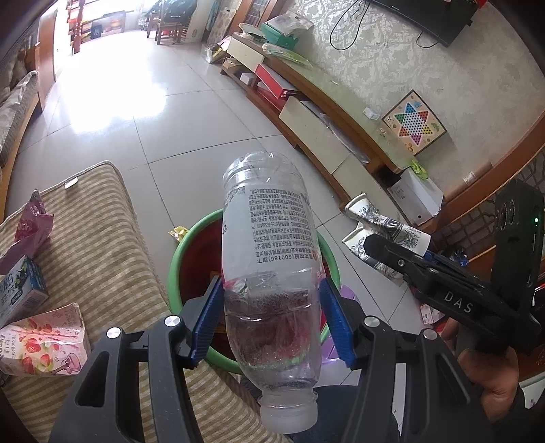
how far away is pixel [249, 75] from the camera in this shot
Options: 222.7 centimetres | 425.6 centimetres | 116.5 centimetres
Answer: 116.5 centimetres
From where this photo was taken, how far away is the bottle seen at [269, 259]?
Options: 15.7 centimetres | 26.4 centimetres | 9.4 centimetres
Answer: 9.4 centimetres
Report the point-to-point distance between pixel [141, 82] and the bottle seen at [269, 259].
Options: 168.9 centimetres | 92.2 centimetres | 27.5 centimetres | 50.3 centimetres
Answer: 168.9 centimetres
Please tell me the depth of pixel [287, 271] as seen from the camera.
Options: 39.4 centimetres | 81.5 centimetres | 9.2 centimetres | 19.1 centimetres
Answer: 9.2 centimetres
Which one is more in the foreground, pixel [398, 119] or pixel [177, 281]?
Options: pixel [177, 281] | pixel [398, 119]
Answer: pixel [177, 281]
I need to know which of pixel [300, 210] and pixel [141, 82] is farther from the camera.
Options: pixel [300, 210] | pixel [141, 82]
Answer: pixel [141, 82]
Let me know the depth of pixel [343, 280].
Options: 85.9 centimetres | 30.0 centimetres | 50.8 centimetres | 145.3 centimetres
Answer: 85.9 centimetres
